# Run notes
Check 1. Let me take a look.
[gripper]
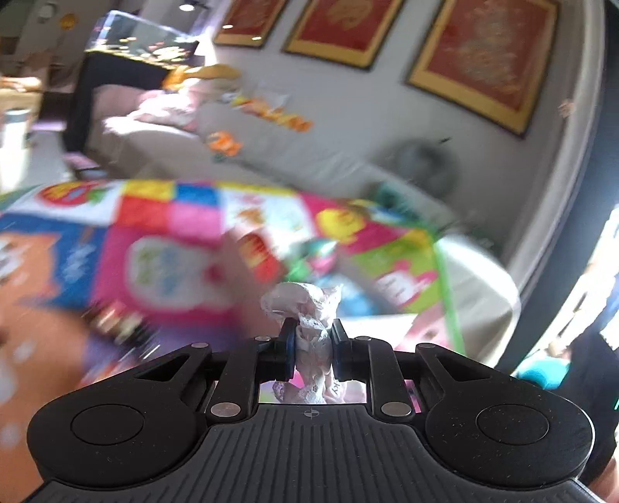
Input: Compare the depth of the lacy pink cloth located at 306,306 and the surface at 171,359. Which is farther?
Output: the lacy pink cloth located at 306,306
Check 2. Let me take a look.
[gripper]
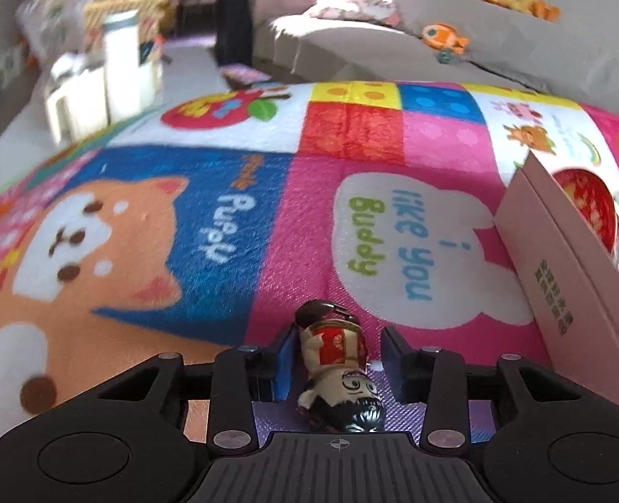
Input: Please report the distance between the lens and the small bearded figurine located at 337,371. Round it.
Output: 0.12 metres
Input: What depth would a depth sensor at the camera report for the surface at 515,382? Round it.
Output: 0.07 metres
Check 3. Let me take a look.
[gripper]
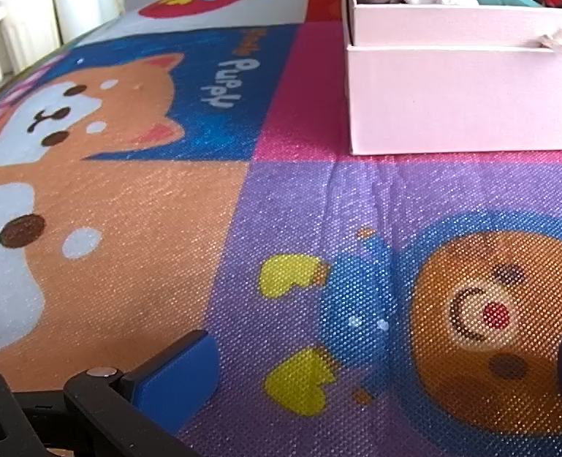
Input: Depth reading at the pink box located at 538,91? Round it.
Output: 0.20 metres
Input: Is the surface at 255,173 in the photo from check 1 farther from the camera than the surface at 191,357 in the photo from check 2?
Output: yep
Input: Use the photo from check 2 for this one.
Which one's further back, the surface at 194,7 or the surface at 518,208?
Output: the surface at 194,7
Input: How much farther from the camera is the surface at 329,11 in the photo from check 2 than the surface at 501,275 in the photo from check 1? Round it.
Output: 0.83 metres
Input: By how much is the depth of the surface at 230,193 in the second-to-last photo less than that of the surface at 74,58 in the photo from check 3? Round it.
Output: 0.14 metres
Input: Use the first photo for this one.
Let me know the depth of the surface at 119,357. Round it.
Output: 0.19 metres
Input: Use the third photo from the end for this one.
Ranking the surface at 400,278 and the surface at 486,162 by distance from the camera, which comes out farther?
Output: the surface at 486,162
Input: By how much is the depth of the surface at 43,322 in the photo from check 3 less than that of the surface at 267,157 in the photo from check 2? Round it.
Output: 0.11 metres
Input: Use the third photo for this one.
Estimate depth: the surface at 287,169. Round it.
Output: 0.23 metres
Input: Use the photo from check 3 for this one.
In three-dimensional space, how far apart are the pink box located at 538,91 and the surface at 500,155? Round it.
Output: 0.03 metres
